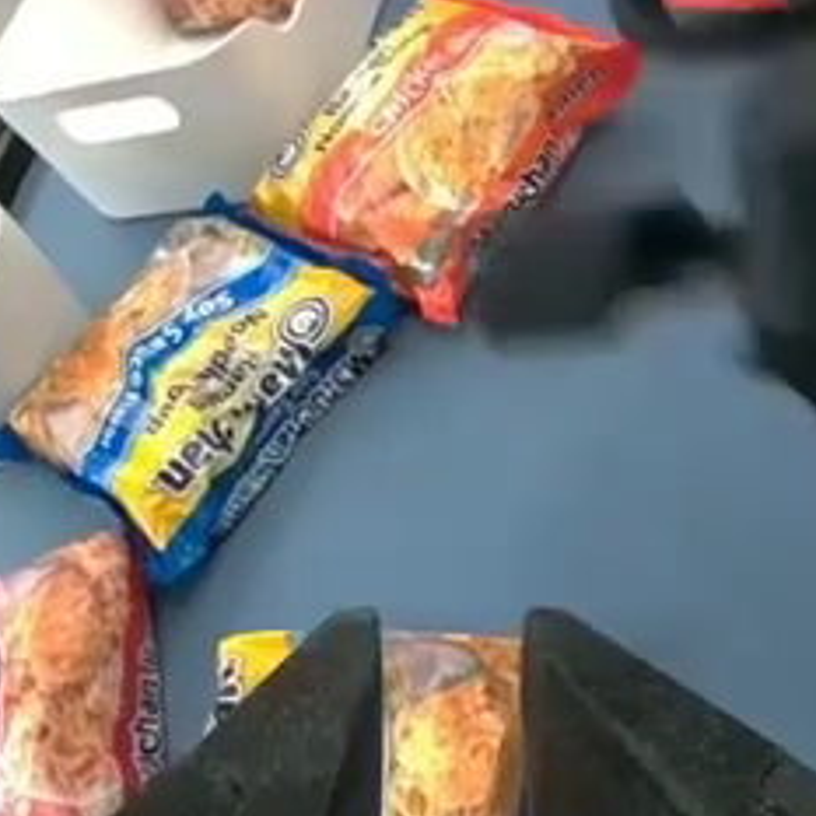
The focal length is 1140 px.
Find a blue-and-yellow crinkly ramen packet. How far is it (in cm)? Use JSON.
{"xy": [173, 408], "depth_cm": 40.3}
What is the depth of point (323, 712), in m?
0.08
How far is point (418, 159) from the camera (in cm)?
40.4
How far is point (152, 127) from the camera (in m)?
0.46
